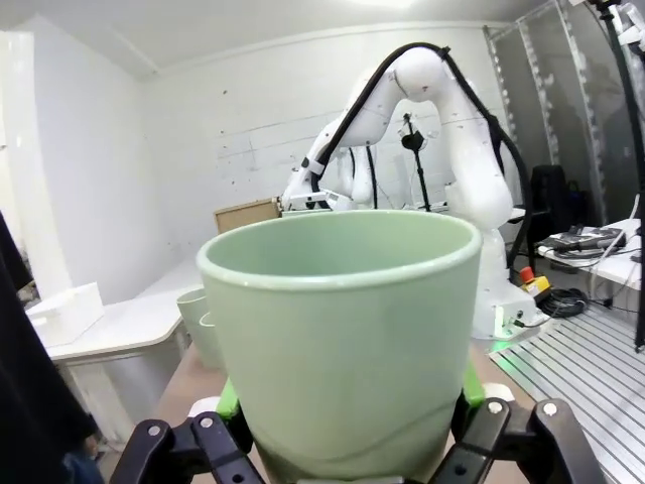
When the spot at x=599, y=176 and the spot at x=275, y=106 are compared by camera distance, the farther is the spot at x=275, y=106.
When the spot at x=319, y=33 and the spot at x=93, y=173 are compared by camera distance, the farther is the spot at x=319, y=33.
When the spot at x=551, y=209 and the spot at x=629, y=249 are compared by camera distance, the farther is the spot at x=551, y=209.
